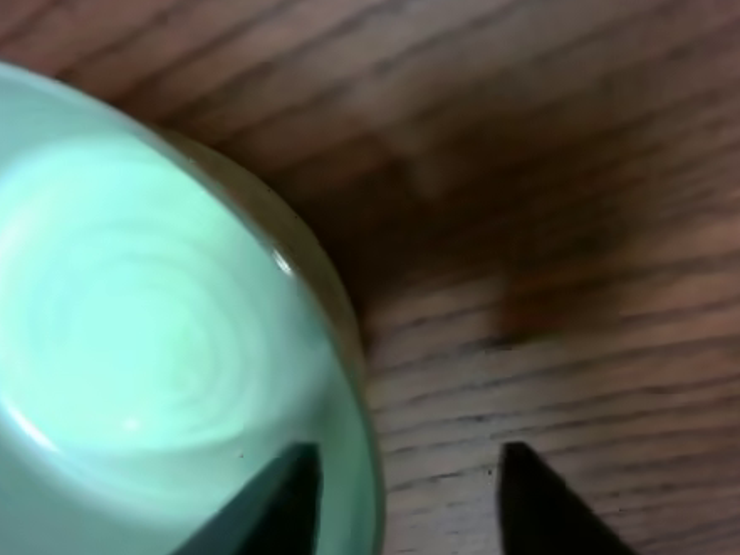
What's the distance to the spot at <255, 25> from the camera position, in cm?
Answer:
approximately 10.5 centimeters
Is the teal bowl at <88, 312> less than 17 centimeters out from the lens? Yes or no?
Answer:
yes
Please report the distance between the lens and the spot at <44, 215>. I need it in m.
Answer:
approximately 0.118 meters
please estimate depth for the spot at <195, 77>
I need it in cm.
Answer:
approximately 11.0 centimeters
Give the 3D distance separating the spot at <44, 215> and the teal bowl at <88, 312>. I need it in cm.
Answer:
approximately 2.3 centimeters
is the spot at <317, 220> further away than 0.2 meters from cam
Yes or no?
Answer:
no
